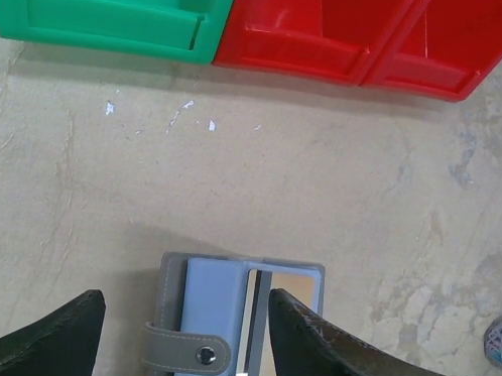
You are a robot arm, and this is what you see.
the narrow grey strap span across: 20 mm
